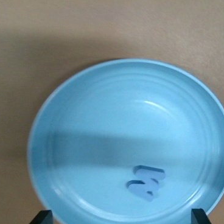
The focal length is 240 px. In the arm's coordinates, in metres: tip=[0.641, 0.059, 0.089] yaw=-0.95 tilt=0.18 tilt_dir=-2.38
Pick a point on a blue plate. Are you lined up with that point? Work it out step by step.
Blue plate: pixel (64, 162)
Where the gripper would land: (125, 160)
Offset right in the image ≈ -0.062 m
Offset up in the image ≈ 0.001 m
Image right, in the arm's axes = (cos(yaw), sin(yaw)) = (cos(-0.95), sin(-0.95)) = (0.582, -0.813)
Image up, in the arm's axes = (-sin(yaw), cos(yaw)) = (0.813, 0.582)
Move = offset right × image right + offset up × image up = -0.062 × (0.582, -0.813) + 0.001 × (0.813, 0.582) = (-0.035, 0.051) m
Goal = tip + move = (0.641, 0.059) + (-0.035, 0.051) = (0.606, 0.110) m
Length of the move = √((-0.035)² + 0.051²) = 0.062 m
Lined up (within 0.02 m)? 0.062 ≥ 0.02, so no
